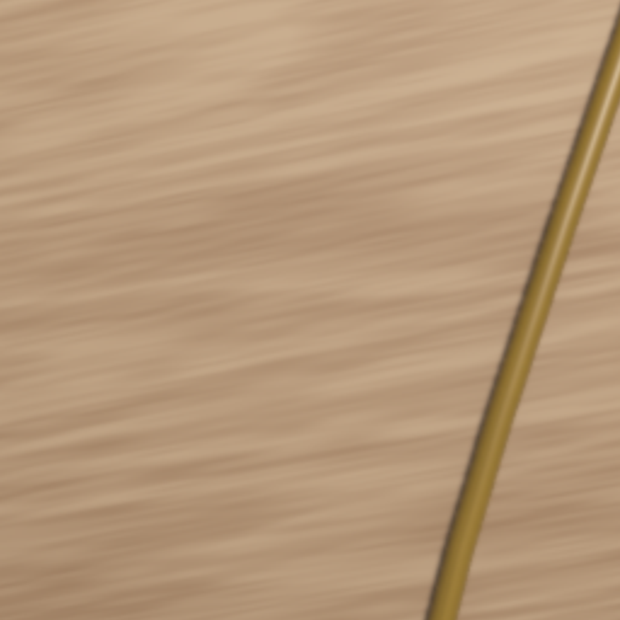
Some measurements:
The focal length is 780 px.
(1) Is point (313,146) in excess of 30 cm from the lens? (yes/no)
Solution: no
(2) Tell me how far into the scene point (587,340) sits, measured from the camera. Reply in plain English.
Solution: Somewhere near 16 cm.
(3) How far off is point (265,211) from whoever took this picture? Reply in plain English.
Solution: Approximately 16 cm.
(4) What's the depth of point (318,376) in this frame? Reply in plain English.
Solution: I'd say 16 cm.
(5) What is the distance between the camera and point (153,313)? Reply in plain English.
Solution: It's about 16 cm away.
(6) Estimate depth: point (589,107). Reply in plain English.
Solution: It's 17 cm away.
